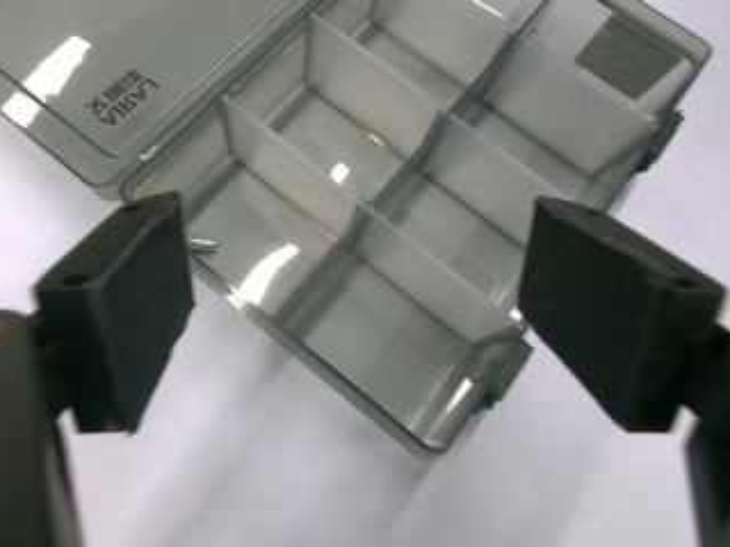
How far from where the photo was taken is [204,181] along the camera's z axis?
0.650 feet

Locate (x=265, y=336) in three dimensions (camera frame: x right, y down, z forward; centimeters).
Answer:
(-3.8, 2.4, 18.7)

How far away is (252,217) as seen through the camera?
198 millimetres

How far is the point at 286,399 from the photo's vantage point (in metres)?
0.18

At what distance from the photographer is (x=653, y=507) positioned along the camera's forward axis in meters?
0.20

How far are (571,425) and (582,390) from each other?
0.01 m

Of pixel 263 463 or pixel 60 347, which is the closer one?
pixel 60 347

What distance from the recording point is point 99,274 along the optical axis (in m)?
0.07

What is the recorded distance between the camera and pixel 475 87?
20.1 centimetres

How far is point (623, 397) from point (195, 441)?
14.0 centimetres

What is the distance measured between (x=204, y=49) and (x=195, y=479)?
0.17 metres

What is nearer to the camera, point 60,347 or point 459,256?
point 60,347

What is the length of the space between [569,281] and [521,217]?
0.345 feet

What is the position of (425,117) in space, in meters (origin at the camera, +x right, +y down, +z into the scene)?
(0.022, -0.059, 0.187)

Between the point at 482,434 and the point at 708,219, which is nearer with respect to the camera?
the point at 482,434

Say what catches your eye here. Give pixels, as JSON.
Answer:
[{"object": "tiny metal pin", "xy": [201, 242]}]

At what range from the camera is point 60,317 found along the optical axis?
6.8 cm

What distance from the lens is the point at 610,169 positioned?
0.704ft
